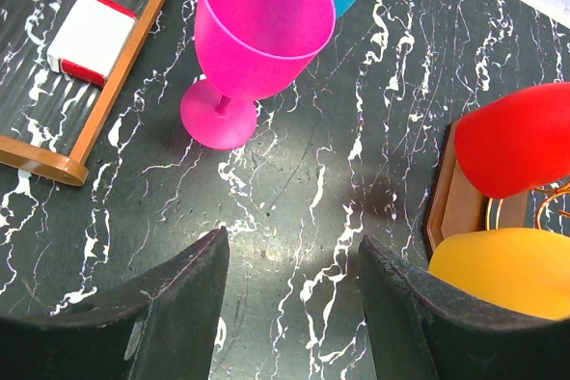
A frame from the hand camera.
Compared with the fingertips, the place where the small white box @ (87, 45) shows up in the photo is higher.
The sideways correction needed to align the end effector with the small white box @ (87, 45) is 17.6 cm to the left.
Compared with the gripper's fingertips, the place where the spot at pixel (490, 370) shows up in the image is lower.
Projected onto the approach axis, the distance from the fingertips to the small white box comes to 21.6 cm.
